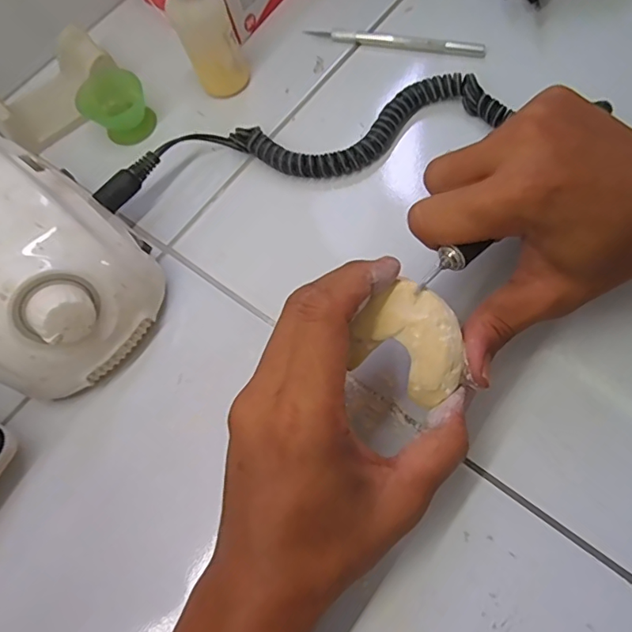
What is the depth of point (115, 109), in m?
0.334
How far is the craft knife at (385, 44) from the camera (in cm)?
37.1
